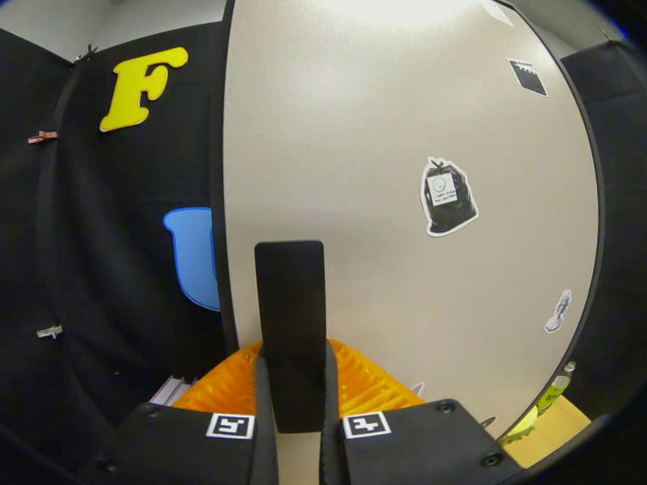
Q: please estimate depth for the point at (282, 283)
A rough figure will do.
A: About 13 cm from the camera.
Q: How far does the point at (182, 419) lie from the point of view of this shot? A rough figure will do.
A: 6 cm from the camera.
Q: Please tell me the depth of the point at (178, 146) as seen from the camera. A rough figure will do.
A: The point at (178, 146) sits about 59 cm away.
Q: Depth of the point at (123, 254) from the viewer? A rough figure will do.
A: I'd say 62 cm.
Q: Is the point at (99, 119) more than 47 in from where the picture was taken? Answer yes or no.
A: No.
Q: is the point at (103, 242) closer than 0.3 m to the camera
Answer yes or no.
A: No.
